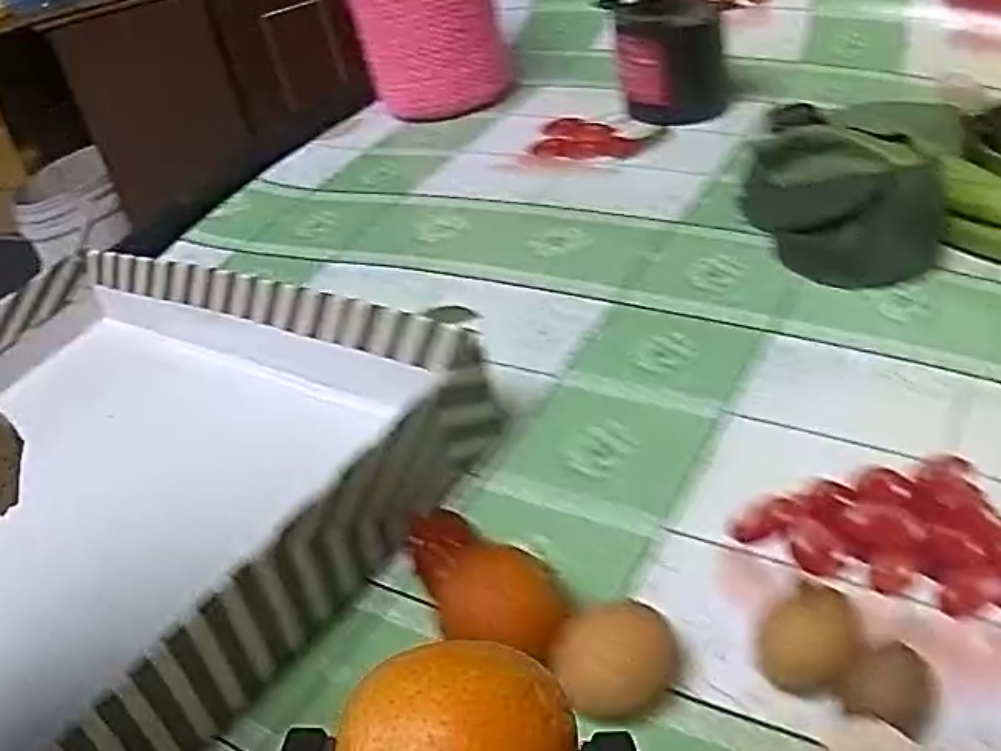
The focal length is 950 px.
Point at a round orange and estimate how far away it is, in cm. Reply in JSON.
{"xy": [491, 591], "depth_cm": 21.0}
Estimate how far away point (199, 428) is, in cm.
32.4
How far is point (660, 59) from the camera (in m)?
0.410
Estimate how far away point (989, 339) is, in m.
0.273
